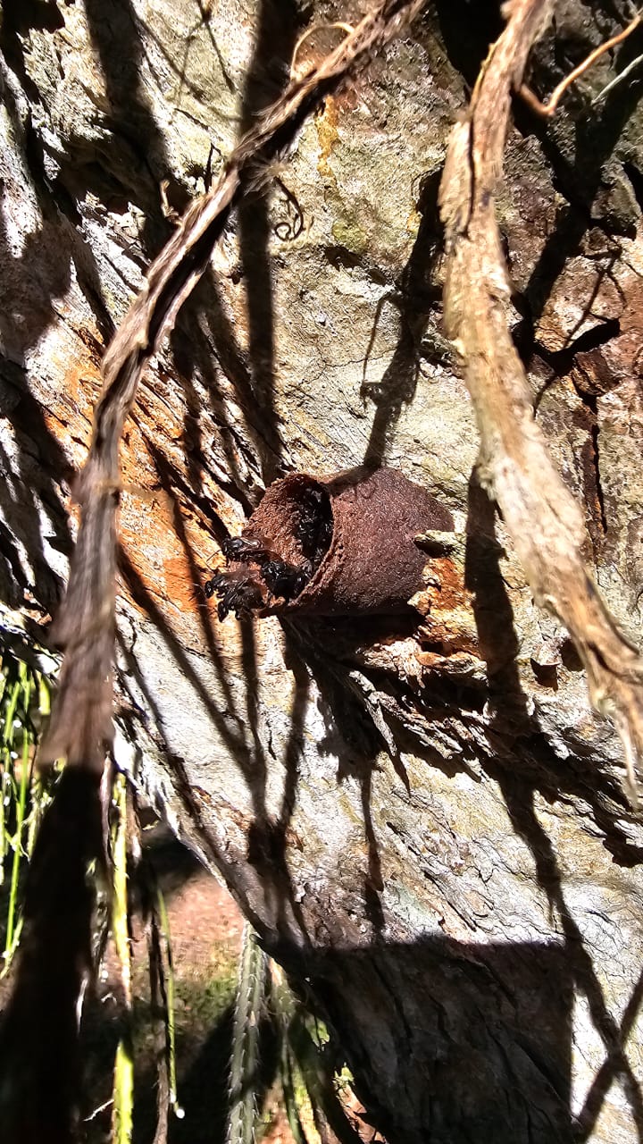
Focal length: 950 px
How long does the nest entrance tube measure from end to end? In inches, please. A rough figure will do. 2
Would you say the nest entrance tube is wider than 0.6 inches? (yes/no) yes
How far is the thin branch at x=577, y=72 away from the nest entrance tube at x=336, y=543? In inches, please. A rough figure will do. 3
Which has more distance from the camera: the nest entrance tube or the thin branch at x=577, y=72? nest entrance tube
